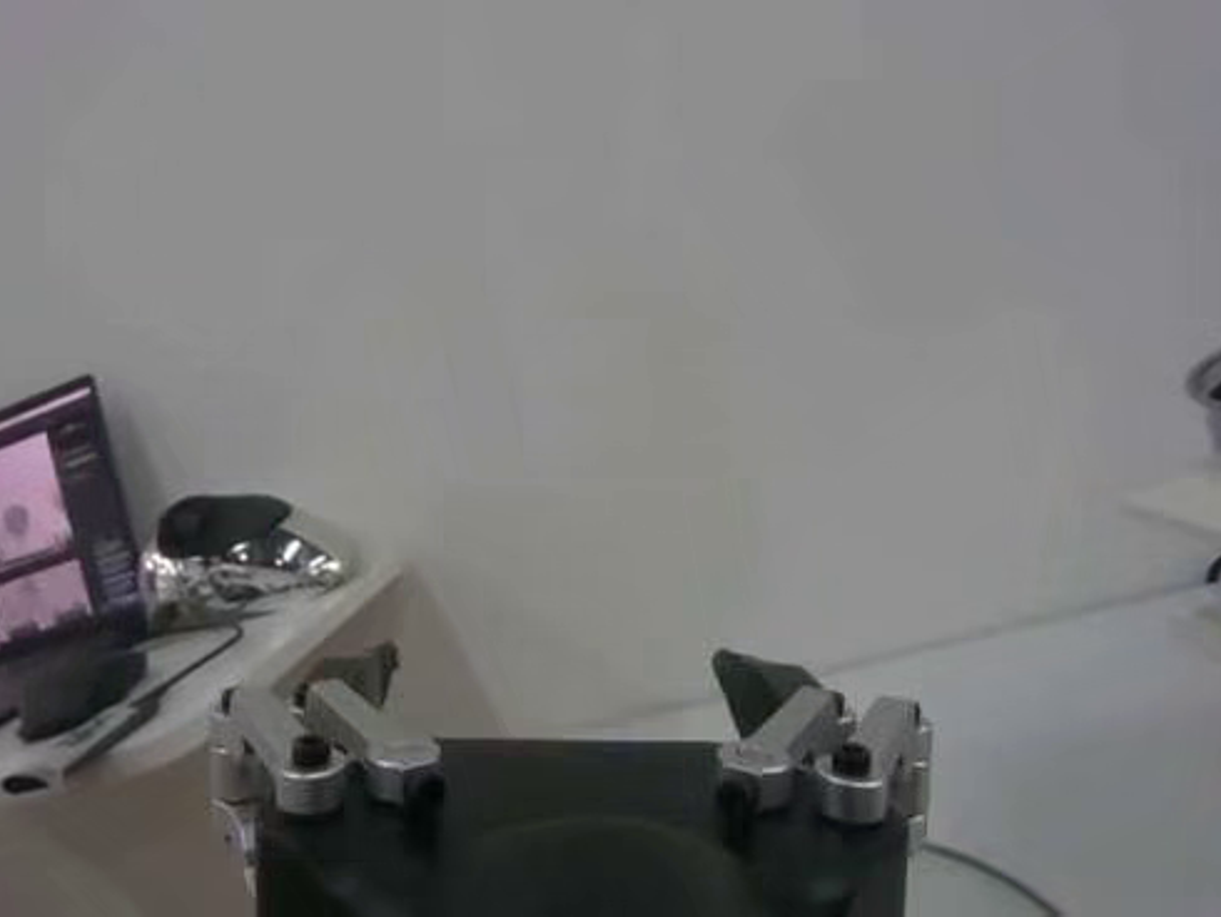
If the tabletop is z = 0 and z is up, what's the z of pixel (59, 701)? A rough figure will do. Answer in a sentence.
Measured up from the tabletop, pixel (59, 701) is at 23 centimeters.

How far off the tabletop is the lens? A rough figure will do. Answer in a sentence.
The lens's height over the tabletop is 33 centimeters.

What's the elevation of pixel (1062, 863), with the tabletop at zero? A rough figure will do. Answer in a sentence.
Pixel (1062, 863) is 0 centimeters above the tabletop.

